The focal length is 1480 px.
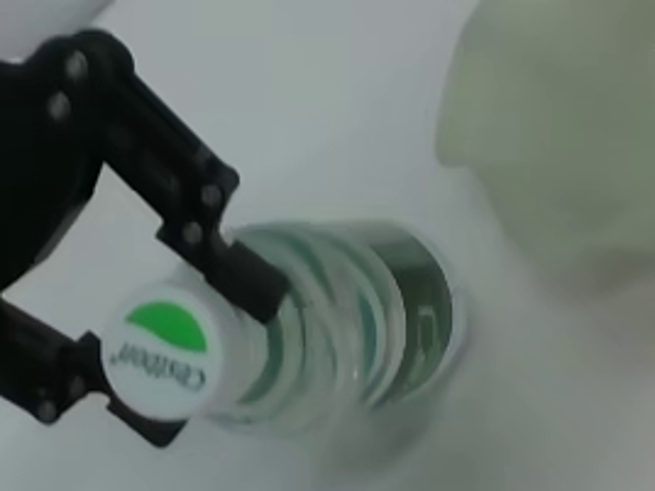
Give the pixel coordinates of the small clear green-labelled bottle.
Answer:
(353,362)

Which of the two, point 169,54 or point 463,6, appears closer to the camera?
point 463,6

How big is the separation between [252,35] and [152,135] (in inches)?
16.29

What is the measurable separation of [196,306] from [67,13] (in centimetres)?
57.2

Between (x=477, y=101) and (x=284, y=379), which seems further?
(x=477, y=101)

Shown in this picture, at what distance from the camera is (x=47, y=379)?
37.1 cm

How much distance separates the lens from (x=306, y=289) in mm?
392

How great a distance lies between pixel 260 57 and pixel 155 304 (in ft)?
1.247

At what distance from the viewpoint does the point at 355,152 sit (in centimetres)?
61.2

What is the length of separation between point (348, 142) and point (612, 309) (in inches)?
7.29

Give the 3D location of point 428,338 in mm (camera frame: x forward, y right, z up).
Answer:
(447, 30, -28)

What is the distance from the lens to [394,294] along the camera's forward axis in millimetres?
429

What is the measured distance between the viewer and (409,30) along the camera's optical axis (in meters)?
0.656

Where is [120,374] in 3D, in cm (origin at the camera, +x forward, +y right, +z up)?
(36.1, -5.1, -3.2)

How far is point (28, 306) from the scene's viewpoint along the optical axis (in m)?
0.678

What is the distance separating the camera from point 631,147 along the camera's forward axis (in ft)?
1.642

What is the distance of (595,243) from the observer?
1.386ft

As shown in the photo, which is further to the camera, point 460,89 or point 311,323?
point 460,89
